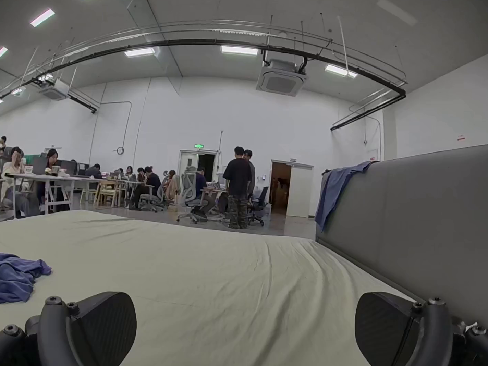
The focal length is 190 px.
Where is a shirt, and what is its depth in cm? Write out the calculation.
Location: (239, 172)
Endpoints: (236, 158), (238, 196)
Apparent size = √((238 − 236)² + (196 − 158)²) = 38 px
Real size ≈ 75.4 cm
Depth = focal length × real size ÷ apparent size = 190 × 75.4 ÷ 38 = 377.0 cm
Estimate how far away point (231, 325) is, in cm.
38.2
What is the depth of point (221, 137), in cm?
718.8
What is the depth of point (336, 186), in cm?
109.8
